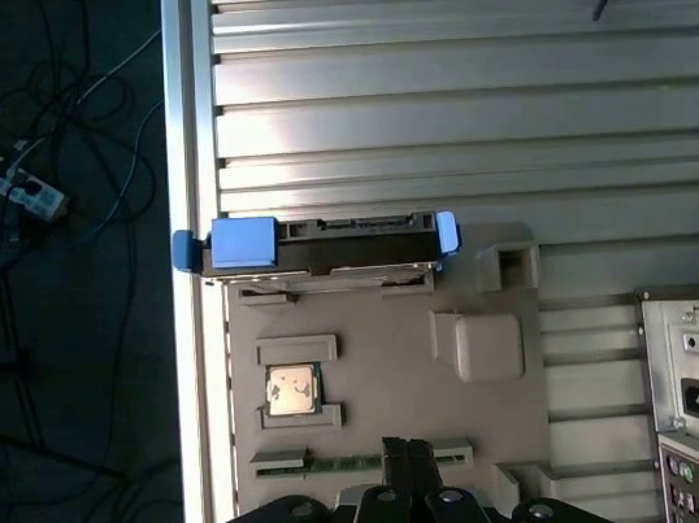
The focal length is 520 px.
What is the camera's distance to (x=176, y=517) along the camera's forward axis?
45.55 inches

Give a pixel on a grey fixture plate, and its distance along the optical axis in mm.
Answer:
[385, 377], 356 mm

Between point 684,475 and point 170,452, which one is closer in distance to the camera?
point 684,475

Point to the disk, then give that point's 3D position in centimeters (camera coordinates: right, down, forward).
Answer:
(333, 242), at (-0.7, -0.8, 21.6)

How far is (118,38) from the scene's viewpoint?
1.24 metres

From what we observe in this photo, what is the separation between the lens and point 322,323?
359mm

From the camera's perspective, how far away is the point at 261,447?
0.35 m

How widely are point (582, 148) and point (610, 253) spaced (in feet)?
0.26

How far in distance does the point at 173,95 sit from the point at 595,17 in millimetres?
318

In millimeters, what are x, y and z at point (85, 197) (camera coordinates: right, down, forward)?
(-612, -147, 1211)

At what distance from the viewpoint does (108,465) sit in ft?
3.82

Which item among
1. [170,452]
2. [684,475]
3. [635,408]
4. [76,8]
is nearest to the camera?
[684,475]

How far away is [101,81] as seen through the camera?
1230mm

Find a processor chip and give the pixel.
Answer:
[290,391]

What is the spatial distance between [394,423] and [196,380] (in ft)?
0.47

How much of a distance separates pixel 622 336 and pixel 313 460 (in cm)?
23.6

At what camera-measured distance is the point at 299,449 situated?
0.35 metres

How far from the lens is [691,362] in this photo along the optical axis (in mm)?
322

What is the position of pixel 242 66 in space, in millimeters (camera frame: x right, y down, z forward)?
(-79, -144, 383)

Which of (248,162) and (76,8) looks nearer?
(248,162)
